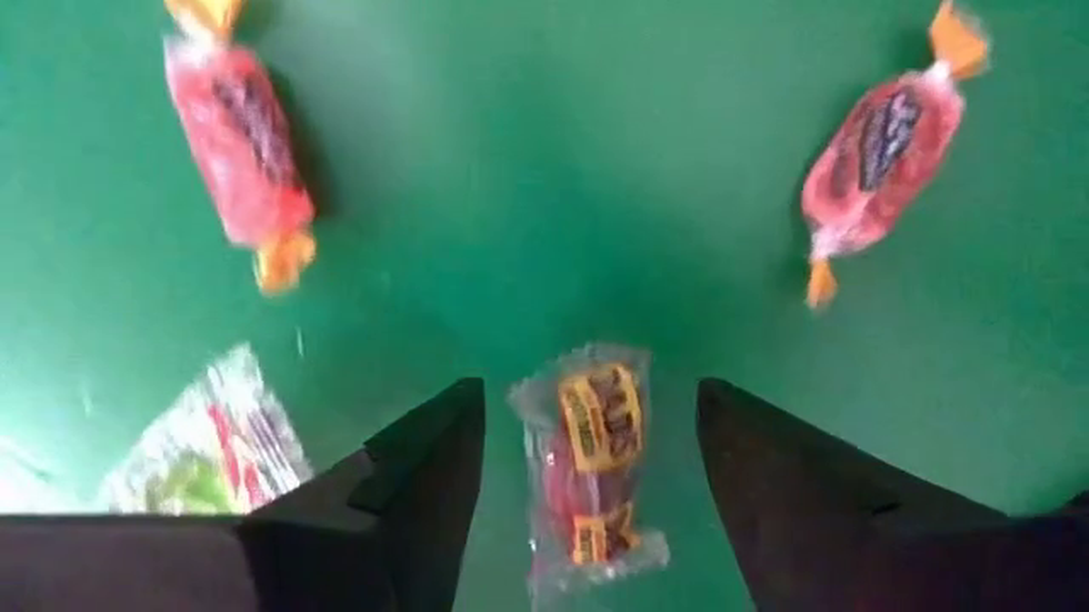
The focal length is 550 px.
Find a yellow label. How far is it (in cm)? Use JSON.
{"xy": [599, 393], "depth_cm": 11.3}
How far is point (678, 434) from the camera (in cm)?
12.6
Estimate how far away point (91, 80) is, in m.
0.10
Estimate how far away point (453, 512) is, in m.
0.08
